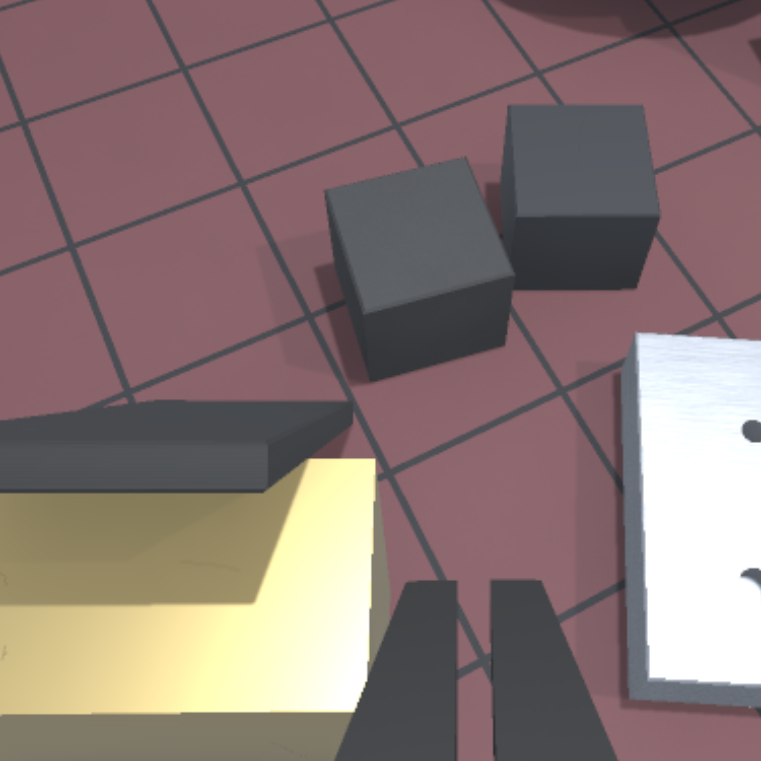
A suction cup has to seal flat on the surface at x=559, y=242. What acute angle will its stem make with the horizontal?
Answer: 0°
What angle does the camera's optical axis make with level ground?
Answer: 64°
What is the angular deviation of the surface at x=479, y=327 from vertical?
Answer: 0°
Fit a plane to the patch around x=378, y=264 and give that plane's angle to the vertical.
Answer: 90°
